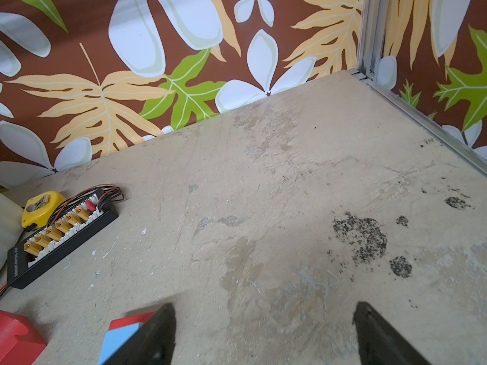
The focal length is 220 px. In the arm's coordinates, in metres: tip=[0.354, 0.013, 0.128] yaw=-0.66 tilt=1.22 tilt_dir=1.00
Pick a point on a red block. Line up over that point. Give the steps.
Red block: pixel (10, 337)
Spot straight below the gripper: (294, 356)
Gap right in the picture ≈ -0.301 m
Gap up in the picture ≈ 0.024 m
Picture right, in the arm's axes = (cos(yaw), sin(yaw)) = (cos(-0.66), sin(-0.66)) = (0.790, -0.613)
Picture up, in the arm's axes = (-sin(yaw), cos(yaw)) = (0.613, 0.790)
Move = gap right * picture right + gap up * picture up = -0.301 * (0.790, -0.613) + 0.024 * (0.613, 0.790) = (-0.223, 0.203) m
Goal = tip + move = (0.354, 0.013) + (-0.223, 0.203) = (0.131, 0.216) m
Length of the move = sqrt((-0.223)^2 + 0.203^2) = 0.302 m
Already lined up (within 0.02 m)? 0.302 >= 0.02, so no
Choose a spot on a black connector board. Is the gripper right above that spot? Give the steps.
Black connector board: pixel (23, 274)
Spot straight below the gripper: (294, 356)
Gap right in the picture ≈ -0.337 m
Gap up in the picture ≈ 0.088 m
Picture right, in the arm's axes = (cos(yaw), sin(yaw)) = (cos(-0.66), sin(-0.66)) = (0.790, -0.613)
Picture up, in the arm's axes = (-sin(yaw), cos(yaw)) = (0.613, 0.790)
Move = gap right * picture right + gap up * picture up = -0.337 * (0.790, -0.613) + 0.088 * (0.613, 0.790) = (-0.212, 0.276) m
Goal = tip + move = (0.354, 0.013) + (-0.212, 0.276) = (0.142, 0.289) m
Length of the move = sqrt((-0.212)^2 + 0.276^2) = 0.348 m
Lined up (within 0.02 m)? 0.348 >= 0.02, so no
